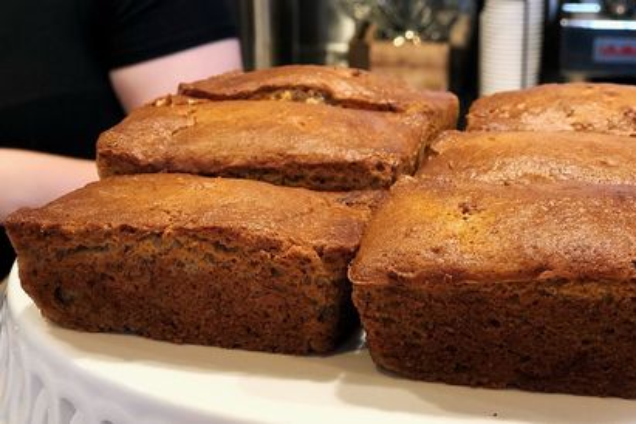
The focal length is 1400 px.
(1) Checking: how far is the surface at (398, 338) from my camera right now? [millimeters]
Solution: 634 millimeters
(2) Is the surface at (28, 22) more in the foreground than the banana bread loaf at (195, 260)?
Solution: no
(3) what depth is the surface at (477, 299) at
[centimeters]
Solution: 62.0 centimeters
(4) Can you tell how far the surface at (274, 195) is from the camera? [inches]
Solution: 26.4 inches
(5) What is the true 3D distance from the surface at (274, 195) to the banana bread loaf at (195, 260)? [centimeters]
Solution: 5.0 centimeters
